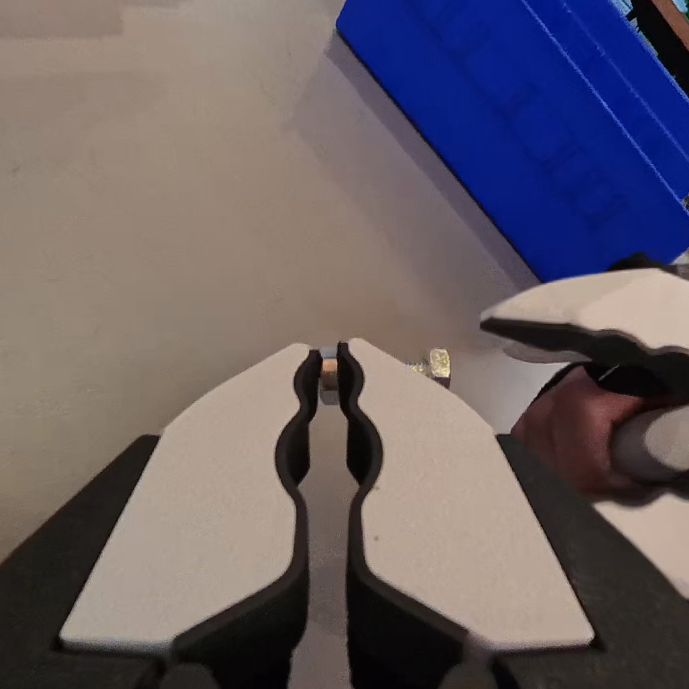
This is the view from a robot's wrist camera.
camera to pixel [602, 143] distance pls 33.9 cm.
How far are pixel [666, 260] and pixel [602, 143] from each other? 8.3 cm.
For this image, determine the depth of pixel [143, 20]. 30.2 cm.
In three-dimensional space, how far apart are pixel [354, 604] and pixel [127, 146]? 24.5 cm.
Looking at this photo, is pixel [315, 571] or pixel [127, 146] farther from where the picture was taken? Pixel [127, 146].
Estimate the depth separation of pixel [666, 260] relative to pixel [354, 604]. 27.6 cm.
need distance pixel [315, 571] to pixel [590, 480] 10.9 cm.
